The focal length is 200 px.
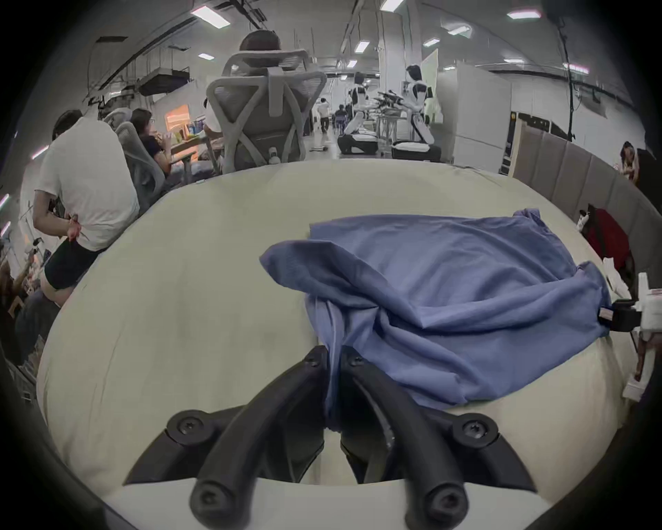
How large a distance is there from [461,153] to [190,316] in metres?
3.376

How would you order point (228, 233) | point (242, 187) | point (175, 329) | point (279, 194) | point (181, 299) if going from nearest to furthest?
point (175, 329) < point (181, 299) < point (228, 233) < point (279, 194) < point (242, 187)

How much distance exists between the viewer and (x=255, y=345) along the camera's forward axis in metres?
0.180

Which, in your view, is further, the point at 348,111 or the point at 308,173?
the point at 348,111

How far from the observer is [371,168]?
0.646 metres

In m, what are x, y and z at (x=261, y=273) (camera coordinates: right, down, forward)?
(-0.098, 0.010, 0.262)

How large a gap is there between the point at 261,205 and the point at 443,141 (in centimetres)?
336.1

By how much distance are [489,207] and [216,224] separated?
70.6cm

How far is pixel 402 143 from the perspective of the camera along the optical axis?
227.2cm

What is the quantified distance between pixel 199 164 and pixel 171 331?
147.9 centimetres

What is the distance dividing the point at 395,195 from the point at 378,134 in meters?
3.508

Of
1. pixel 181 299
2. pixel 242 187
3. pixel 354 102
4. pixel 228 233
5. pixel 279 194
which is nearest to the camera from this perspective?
pixel 181 299

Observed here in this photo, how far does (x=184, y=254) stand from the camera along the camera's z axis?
31.4 cm

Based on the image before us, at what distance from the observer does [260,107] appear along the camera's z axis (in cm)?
61.4

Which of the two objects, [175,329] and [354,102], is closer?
[175,329]

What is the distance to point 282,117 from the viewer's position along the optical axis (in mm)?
710

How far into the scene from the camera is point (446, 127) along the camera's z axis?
2.219m

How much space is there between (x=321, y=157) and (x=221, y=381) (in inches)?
140.73

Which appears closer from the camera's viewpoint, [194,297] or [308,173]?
[194,297]

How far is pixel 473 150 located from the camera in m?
2.099

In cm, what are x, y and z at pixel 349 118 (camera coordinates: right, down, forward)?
(32.1, -263.5, 286.4)

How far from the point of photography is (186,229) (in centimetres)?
39.7

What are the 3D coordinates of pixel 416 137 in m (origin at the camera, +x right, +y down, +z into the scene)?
(1.285, -1.942, 2.388)
